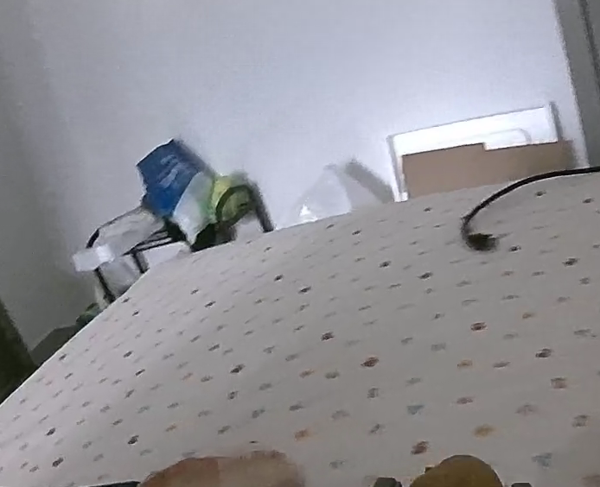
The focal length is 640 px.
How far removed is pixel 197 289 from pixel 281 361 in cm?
18.9

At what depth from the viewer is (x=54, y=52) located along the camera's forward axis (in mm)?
2157

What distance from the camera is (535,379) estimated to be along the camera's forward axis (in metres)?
0.251

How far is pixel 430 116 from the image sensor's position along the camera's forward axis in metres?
1.703

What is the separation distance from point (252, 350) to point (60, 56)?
2098 millimetres

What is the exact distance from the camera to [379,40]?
168.2cm

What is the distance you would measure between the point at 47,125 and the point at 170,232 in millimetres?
727

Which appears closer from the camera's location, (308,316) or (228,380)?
(228,380)

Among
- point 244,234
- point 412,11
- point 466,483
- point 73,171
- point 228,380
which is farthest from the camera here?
point 73,171

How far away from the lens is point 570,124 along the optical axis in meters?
1.548

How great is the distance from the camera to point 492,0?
59.35 inches

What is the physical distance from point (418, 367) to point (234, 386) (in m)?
0.110

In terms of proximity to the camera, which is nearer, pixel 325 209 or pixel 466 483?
pixel 466 483

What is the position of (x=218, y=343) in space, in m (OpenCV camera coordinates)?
(-0.053, 0.062, 0.410)

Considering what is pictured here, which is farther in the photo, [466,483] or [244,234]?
[244,234]

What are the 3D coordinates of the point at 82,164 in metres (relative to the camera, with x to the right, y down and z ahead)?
(-0.819, -0.309, 2.312)

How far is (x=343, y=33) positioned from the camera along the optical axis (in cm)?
171.3

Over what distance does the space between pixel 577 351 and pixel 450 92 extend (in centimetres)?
149.6

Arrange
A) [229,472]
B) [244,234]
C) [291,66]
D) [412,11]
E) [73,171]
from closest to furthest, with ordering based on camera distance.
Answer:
[229,472]
[412,11]
[291,66]
[244,234]
[73,171]

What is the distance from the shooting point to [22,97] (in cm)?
230.5

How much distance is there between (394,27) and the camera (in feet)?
5.407

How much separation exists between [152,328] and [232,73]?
1540 mm

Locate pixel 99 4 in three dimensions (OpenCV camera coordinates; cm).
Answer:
(-70.2, -80.4, 200.3)
